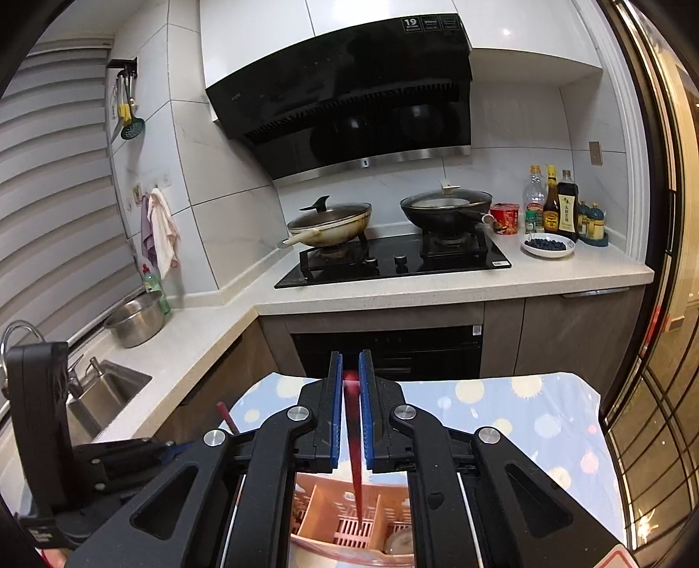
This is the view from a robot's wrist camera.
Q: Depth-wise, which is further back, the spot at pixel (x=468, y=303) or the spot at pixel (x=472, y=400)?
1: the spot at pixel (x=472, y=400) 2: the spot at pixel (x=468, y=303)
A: 2: the spot at pixel (x=468, y=303)
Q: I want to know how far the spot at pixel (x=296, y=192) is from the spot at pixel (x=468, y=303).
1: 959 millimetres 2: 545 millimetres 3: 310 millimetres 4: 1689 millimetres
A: 1: 959 millimetres
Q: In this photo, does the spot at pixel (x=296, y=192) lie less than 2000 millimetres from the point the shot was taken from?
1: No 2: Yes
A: 2: Yes
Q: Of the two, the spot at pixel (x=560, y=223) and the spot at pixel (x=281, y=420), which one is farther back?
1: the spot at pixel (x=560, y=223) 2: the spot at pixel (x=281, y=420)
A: 1: the spot at pixel (x=560, y=223)
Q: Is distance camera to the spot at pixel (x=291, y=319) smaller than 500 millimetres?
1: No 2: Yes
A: 1: No
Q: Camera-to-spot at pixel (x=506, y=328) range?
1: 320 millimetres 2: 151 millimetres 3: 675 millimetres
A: 3: 675 millimetres
